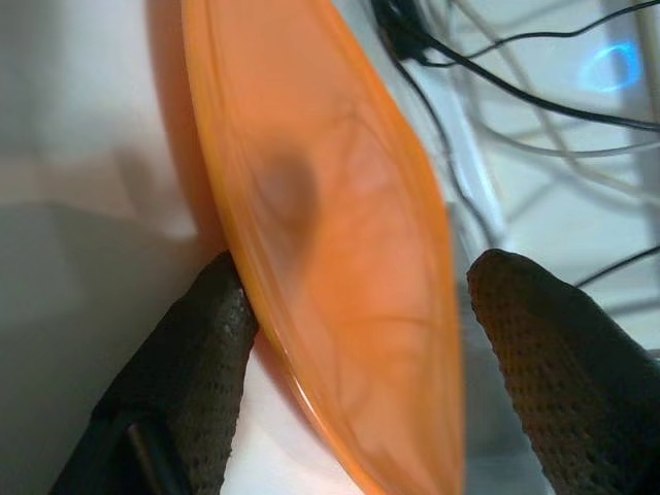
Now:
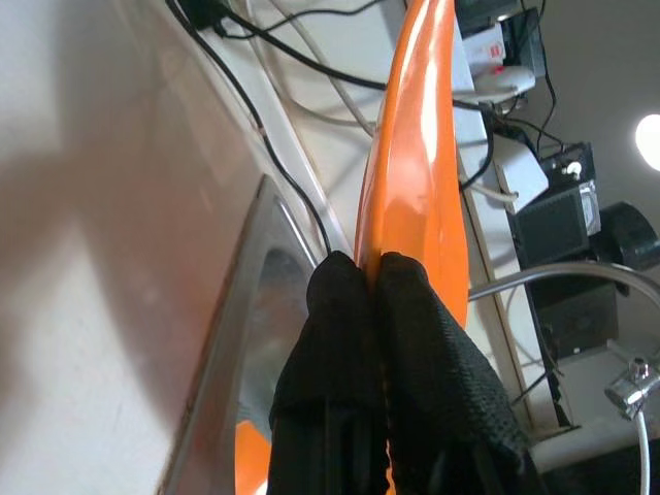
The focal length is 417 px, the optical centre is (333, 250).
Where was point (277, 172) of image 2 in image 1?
[458, 196]
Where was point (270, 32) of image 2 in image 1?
[473, 59]
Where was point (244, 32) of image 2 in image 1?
[446, 60]
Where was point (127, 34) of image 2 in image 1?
hidden
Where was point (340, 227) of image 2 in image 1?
hidden
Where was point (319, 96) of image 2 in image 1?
[514, 120]
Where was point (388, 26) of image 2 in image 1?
[610, 45]
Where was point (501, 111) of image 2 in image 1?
out of view
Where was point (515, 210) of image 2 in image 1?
out of view
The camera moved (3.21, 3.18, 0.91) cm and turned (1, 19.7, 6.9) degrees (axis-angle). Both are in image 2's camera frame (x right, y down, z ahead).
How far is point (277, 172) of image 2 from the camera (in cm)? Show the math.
In image 1: (458, 196)
Lens distortion: small
Corrected for the turn = (458, 196) rotated by (-1, -19.7, -6.9) degrees = (305, 200)
Shift in x = 305 − 277 = 28 px
Pixels from centre = 305 − 333 = -28 px
Depth = (focal length × move right − pixels from centre × move ahead) / shift = (417 × 3.21 − (-28) × 0.91) / 28 = (1338.57 − (-25.48)) / 28 = 1364.05 / 28 = 48.7 cm
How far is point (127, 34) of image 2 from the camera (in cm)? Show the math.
In image 1: hidden, so can't triangulate
Depth by eye ≈ 24.8 cm
